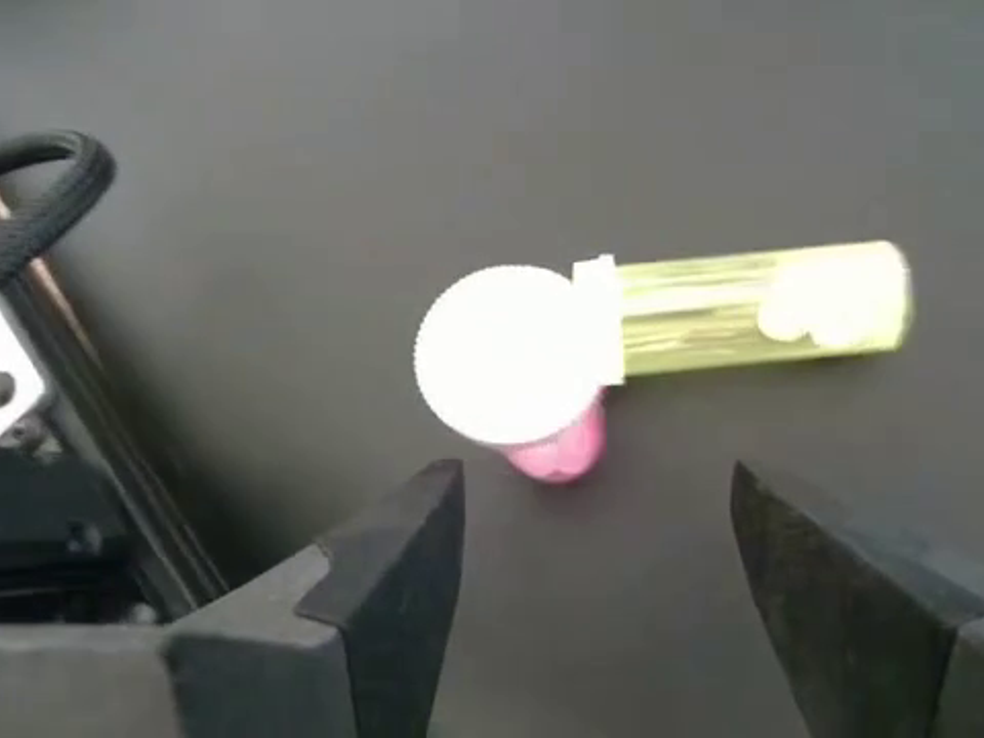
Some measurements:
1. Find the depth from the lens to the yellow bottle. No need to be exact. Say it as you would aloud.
one hundred thirty-five millimetres
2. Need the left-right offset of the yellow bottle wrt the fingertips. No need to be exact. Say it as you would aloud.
thirty-five millimetres right
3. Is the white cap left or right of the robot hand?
left
